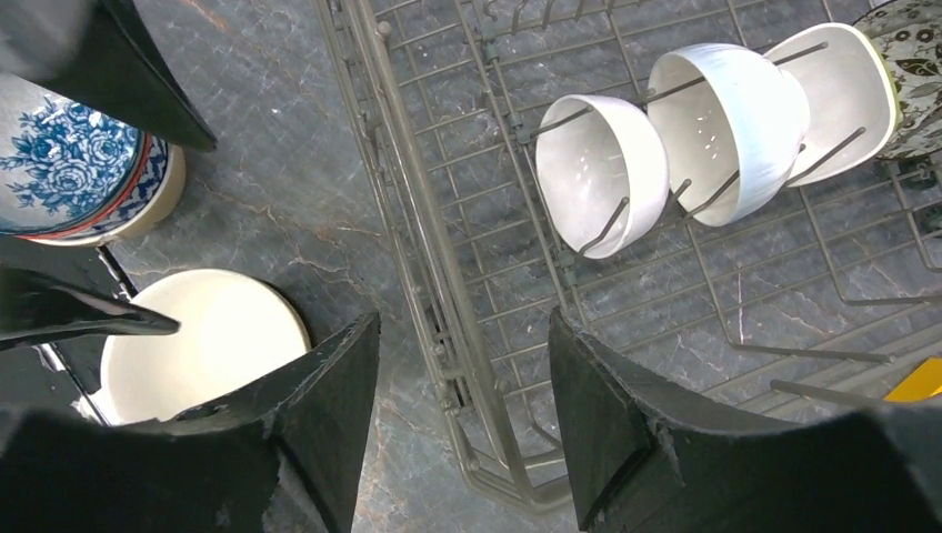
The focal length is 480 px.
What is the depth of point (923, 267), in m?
0.440
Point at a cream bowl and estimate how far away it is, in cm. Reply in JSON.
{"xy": [842, 77], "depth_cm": 32.8}
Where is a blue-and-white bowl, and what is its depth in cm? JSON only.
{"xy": [70, 150], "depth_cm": 31.3}
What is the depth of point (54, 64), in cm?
17.3
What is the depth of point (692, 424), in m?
0.065
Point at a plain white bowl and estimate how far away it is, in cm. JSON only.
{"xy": [600, 154], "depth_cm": 33.3}
